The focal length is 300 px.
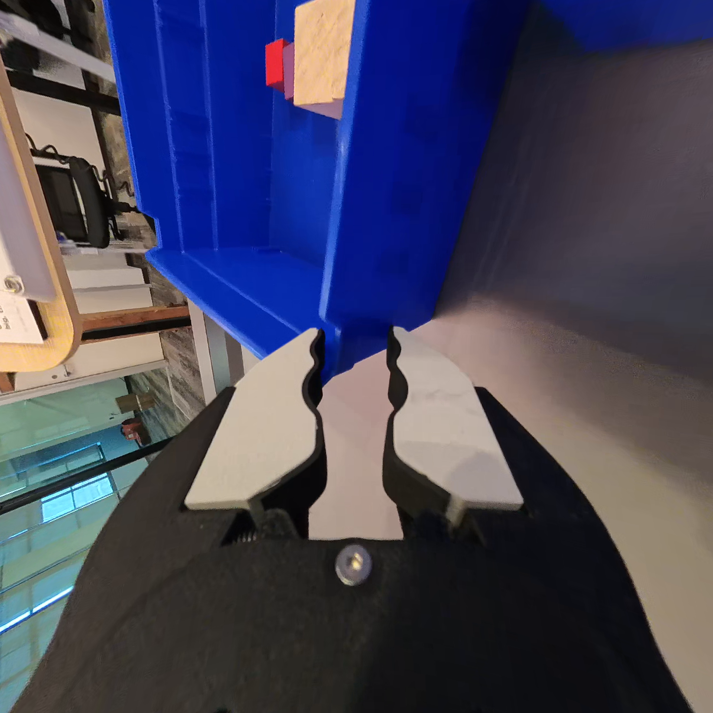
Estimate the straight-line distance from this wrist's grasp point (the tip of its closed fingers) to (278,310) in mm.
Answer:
58

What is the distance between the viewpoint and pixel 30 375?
9.670ft

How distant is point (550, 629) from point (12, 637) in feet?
23.125

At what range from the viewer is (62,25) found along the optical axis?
265.4 cm

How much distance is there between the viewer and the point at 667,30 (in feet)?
0.311

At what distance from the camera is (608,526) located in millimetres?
147

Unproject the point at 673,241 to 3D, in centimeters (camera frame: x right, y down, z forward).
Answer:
(11.7, -4.2, 11.0)

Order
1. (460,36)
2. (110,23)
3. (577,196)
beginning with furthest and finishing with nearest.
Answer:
1. (110,23)
2. (577,196)
3. (460,36)

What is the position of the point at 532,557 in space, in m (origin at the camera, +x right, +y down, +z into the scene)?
(0.031, 0.036, 0.053)

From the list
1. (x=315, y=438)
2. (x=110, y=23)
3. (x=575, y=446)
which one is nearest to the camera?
(x=315, y=438)

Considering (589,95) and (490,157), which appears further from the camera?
(490,157)

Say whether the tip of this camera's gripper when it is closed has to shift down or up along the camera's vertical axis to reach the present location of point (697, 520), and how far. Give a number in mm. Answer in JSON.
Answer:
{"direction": "down", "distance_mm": 78}

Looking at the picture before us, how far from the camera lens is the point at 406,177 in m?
0.108

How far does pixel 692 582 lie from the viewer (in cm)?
13.0

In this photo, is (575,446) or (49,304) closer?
(575,446)

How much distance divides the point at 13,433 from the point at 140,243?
3209 millimetres

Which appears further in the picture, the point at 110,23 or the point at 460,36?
the point at 110,23

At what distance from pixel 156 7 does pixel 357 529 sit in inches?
16.69

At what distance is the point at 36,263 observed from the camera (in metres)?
0.218

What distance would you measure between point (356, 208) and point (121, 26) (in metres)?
0.212

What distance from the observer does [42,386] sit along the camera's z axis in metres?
3.009

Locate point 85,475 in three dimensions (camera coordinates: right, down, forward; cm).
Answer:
(-121.4, 53.4, 134.1)

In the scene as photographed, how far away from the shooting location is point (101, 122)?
3.208 metres

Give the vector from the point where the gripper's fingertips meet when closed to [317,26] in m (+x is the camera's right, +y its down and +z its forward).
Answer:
(-0.019, -0.147, 0.000)

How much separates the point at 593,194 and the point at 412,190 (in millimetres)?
76

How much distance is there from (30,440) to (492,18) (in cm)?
619.0

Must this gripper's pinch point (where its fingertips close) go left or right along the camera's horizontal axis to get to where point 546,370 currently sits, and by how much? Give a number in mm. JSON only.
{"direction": "right", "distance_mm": 95}
